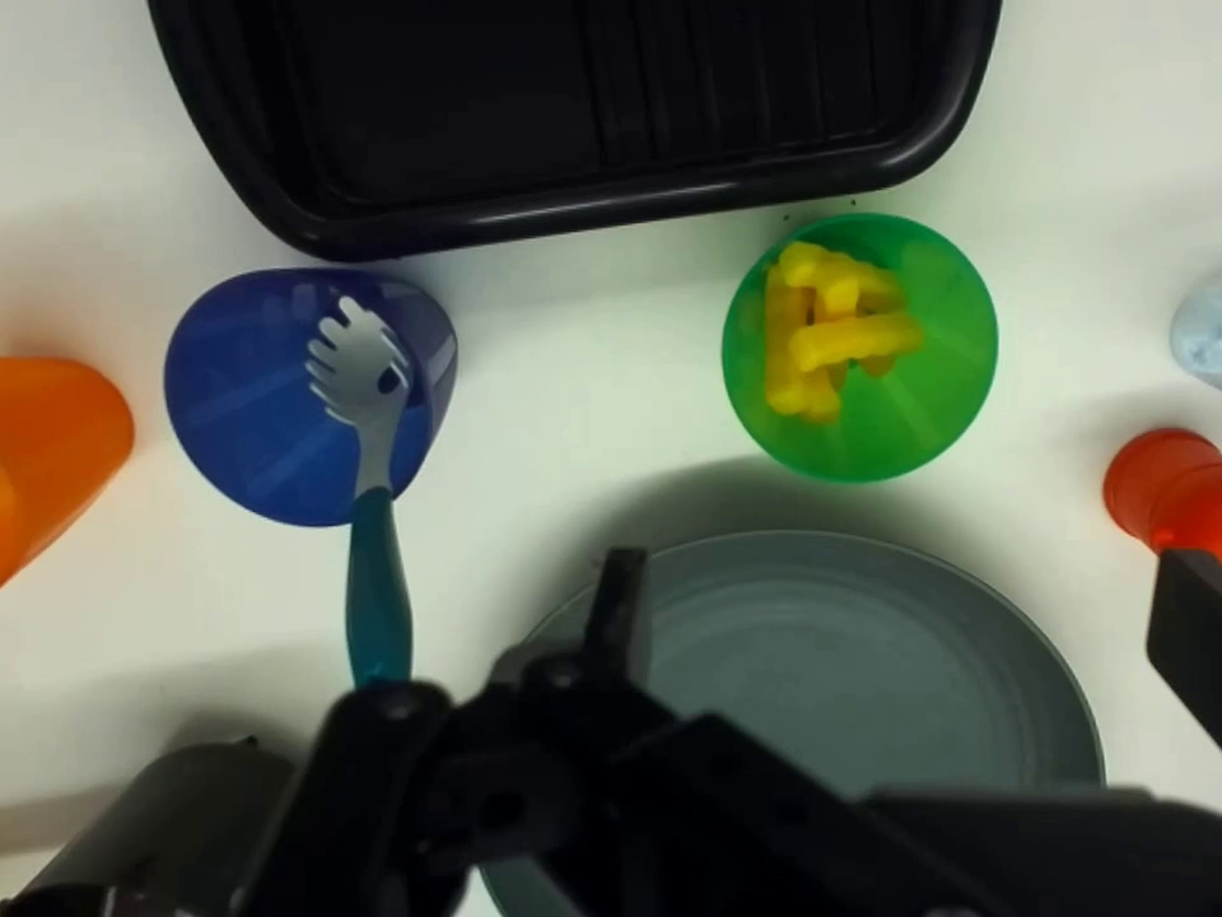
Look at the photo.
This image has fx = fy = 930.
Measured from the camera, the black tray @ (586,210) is 30.1 cm away.
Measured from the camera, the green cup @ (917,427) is 29.0 cm away.
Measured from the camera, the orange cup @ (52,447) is 30.5 cm away.
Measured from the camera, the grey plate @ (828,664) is 38.5 cm away.
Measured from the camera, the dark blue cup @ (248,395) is 30.6 cm away.
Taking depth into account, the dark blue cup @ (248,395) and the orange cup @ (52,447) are 6.6 cm apart.
